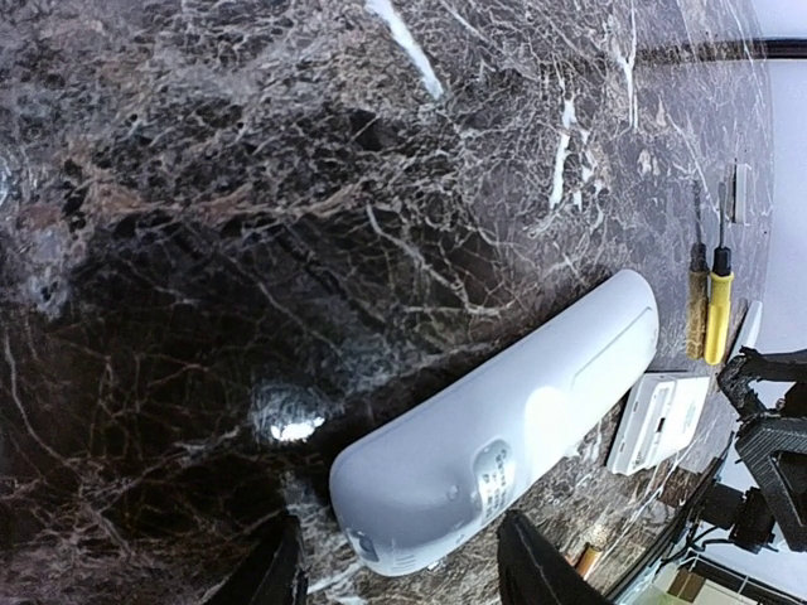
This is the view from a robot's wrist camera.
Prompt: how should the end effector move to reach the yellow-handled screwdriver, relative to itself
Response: My fingers reach the yellow-handled screwdriver once I move 229mm right, 11mm up and 172mm forward.

